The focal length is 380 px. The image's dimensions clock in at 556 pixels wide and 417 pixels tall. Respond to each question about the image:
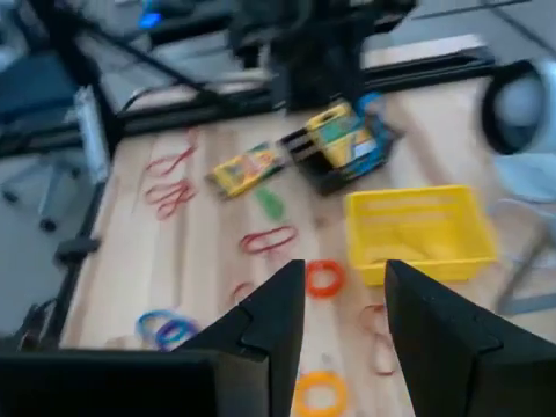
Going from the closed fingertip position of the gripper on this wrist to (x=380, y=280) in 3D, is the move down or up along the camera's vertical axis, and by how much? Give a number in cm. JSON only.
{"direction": "down", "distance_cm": 6.4}

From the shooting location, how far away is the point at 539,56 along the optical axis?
2305 millimetres

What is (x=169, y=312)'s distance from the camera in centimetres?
46.1

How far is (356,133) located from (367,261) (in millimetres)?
216

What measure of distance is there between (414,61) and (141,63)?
20.24 inches

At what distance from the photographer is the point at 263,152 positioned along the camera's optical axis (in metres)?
0.627

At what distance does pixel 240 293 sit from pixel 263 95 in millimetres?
419

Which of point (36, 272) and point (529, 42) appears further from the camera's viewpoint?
point (529, 42)

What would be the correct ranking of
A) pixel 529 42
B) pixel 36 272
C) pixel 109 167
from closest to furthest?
pixel 109 167
pixel 36 272
pixel 529 42

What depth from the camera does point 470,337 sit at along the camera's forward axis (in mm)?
60

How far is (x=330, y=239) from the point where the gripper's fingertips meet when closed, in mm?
394

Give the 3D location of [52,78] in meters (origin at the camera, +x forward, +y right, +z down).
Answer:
(1.683, -0.955, -0.555)

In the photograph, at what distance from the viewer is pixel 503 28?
2606mm

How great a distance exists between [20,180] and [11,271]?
56.0cm

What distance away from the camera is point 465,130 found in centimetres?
60.5

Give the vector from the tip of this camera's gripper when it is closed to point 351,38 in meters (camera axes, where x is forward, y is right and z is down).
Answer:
(0.216, 0.044, -0.167)

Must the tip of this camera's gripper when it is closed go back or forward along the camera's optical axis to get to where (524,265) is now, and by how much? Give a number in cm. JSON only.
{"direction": "forward", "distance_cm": 21.5}

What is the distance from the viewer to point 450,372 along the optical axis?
0.065 meters

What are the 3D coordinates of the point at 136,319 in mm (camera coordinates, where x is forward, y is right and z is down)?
(463, -168, 132)

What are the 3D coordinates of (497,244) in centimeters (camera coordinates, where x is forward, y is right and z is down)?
(44.9, 27.6, 4.6)

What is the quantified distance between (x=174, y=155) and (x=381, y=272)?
1.410 ft

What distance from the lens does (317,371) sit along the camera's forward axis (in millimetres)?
383

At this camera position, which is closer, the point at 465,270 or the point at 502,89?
the point at 465,270

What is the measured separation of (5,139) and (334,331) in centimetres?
71.9

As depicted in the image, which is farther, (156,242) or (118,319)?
(156,242)

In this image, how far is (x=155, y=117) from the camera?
740 mm

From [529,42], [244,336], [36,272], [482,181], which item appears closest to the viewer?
[244,336]
